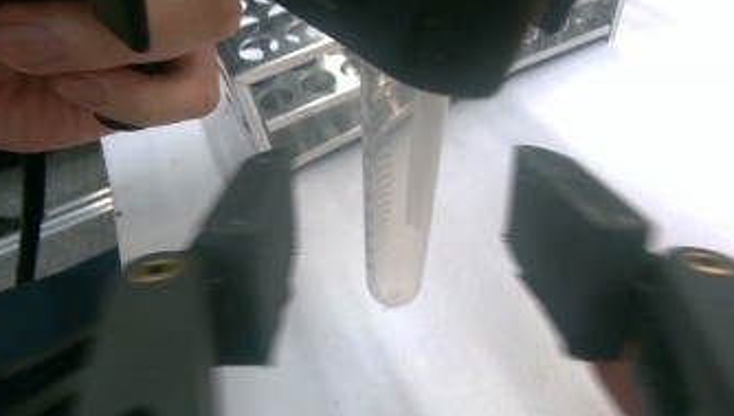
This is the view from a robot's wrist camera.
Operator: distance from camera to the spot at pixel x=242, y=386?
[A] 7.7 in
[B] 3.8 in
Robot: A
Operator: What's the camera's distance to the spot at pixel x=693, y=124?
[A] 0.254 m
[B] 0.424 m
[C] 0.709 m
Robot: A
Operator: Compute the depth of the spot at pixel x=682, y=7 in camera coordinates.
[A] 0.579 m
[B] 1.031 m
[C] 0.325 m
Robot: C
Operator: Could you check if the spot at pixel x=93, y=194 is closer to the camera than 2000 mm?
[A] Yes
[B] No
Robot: A
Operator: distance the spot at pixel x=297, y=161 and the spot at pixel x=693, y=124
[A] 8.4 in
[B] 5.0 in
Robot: A
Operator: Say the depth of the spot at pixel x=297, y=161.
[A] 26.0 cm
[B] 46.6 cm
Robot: A
